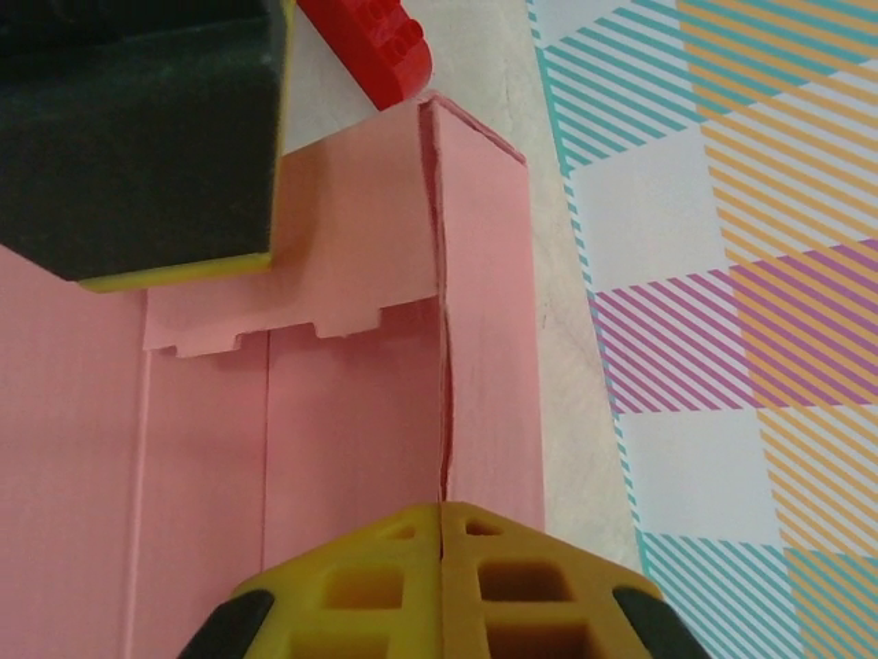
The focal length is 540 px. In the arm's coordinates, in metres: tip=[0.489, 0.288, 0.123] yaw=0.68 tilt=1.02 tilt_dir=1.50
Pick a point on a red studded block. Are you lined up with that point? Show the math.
Red studded block: at (364, 48)
Where the gripper would land if it went straight down: (204, 502)
Gap right in the image ≈ 0.049 m
Gap up in the image ≈ 0.175 m
Image right, in the arm's axes = (cos(yaw), sin(yaw)) = (cos(0.68), sin(0.68)) = (0.778, 0.629)
Image up, in the arm's axes = (-sin(yaw), cos(yaw)) = (-0.629, 0.778)
Move = gap right × image right + gap up × image up = 0.049 × (0.778, 0.629) + 0.175 × (-0.629, 0.778) = (-0.072, 0.167) m
New position = tip + move = (0.489, 0.288) + (-0.072, 0.167) = (0.417, 0.455) m
Distance to move = √((-0.072)² + 0.167²) = 0.182 m
Lined up (within 0.02 m)? 0.182 ≥ 0.02, so no
